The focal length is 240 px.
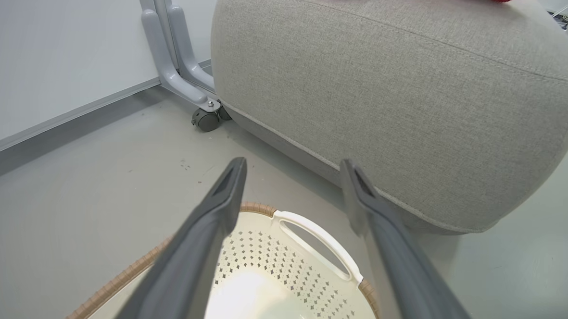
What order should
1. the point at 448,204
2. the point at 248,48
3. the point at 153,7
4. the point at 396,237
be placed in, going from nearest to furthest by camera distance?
the point at 396,237, the point at 448,204, the point at 248,48, the point at 153,7

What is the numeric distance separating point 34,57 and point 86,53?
0.086 metres

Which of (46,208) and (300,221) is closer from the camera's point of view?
(300,221)

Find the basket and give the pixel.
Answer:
(310,238)

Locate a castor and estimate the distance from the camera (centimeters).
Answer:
(204, 118), 56.6 centimeters

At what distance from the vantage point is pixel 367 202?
0.263 ft

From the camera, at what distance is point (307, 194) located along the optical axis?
48.6cm

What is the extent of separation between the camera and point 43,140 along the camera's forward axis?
0.526 m

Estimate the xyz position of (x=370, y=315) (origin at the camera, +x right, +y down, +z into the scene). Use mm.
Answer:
(83, 150, 225)

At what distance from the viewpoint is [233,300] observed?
0.343 m

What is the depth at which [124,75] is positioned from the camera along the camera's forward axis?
0.546m

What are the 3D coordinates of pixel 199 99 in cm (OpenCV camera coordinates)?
(-20.6, -14.9, 57.4)

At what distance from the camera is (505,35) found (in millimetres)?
230

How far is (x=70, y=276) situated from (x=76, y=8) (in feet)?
1.549

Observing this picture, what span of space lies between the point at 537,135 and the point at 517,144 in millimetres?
20

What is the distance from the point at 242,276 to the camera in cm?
36.3

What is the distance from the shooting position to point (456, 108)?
24.2 cm

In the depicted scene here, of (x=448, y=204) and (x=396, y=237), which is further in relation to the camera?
(x=448, y=204)

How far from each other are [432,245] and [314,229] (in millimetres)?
311
